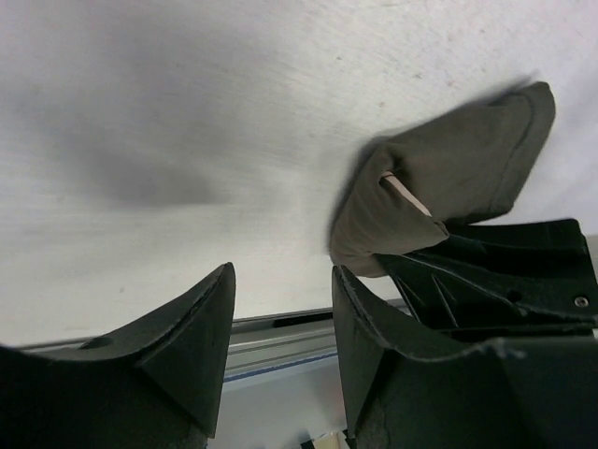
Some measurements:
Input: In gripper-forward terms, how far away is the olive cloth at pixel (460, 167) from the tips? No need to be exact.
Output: Approximately 77 mm
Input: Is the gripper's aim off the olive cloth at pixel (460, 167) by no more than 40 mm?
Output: No
